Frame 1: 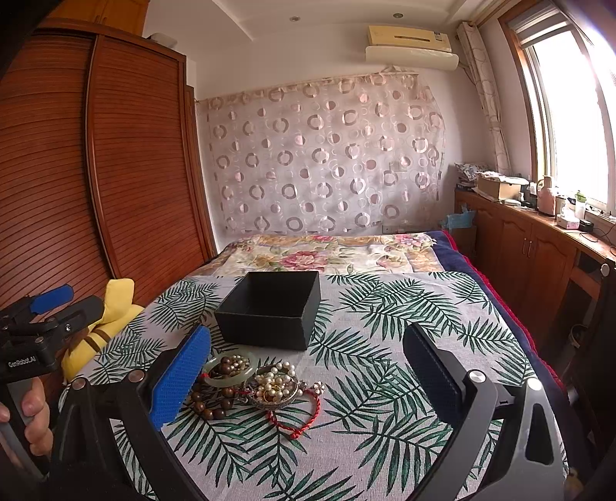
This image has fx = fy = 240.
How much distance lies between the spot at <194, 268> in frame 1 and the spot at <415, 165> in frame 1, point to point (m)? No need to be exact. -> 2.0
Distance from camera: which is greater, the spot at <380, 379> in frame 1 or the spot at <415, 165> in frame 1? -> spot at <415, 165> in frame 1
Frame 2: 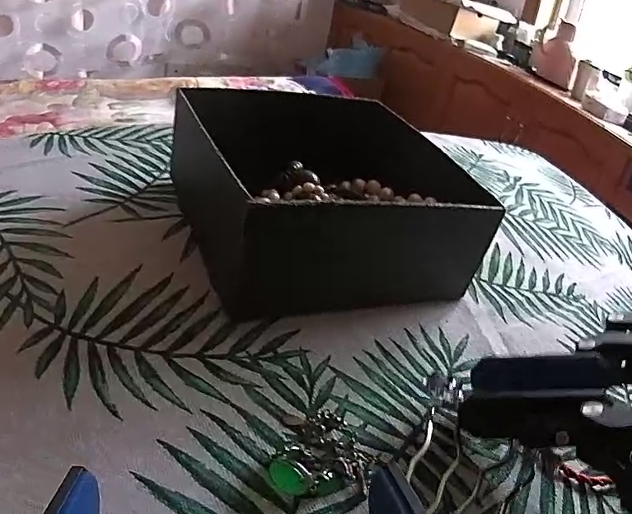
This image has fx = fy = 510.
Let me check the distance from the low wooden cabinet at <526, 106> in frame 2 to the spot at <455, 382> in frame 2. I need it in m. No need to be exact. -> 1.5
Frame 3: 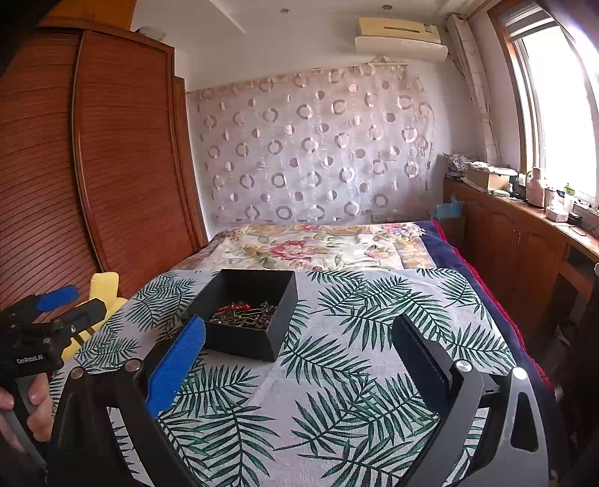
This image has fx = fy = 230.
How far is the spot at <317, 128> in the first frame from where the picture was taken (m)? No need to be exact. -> 1.9
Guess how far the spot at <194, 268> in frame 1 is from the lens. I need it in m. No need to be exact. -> 1.3
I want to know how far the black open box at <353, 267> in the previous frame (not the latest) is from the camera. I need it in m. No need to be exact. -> 0.2
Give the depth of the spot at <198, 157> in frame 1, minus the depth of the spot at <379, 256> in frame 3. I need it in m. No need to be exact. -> 1.0
